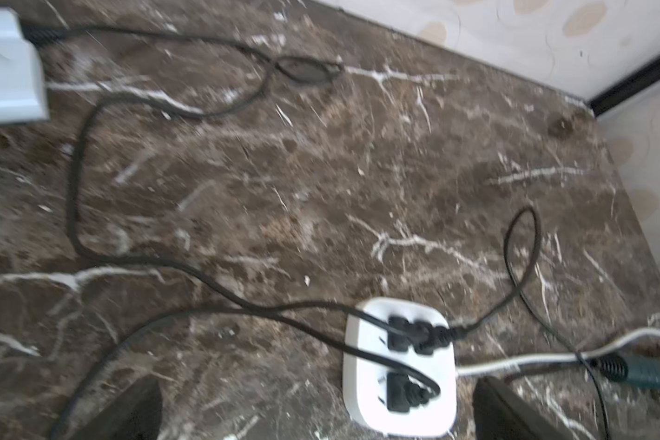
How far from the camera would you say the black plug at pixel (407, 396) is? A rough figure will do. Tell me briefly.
10 inches or so.

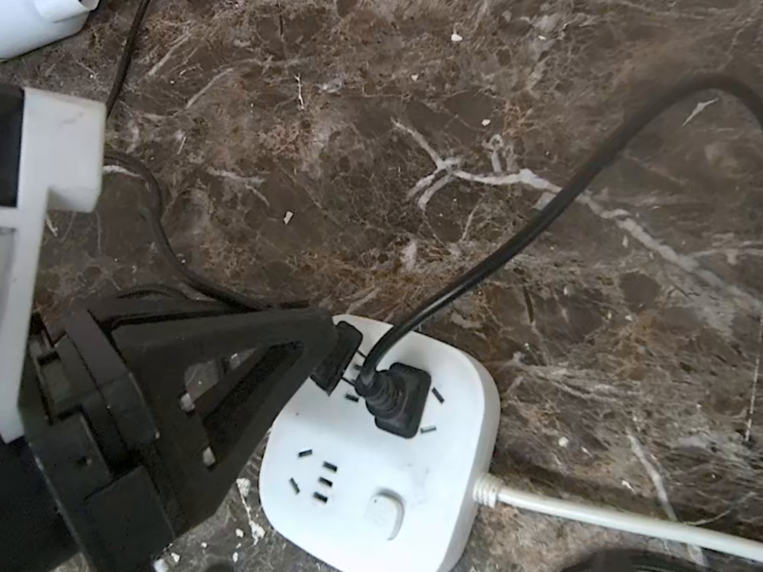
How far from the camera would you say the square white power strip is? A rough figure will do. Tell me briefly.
10 inches or so.

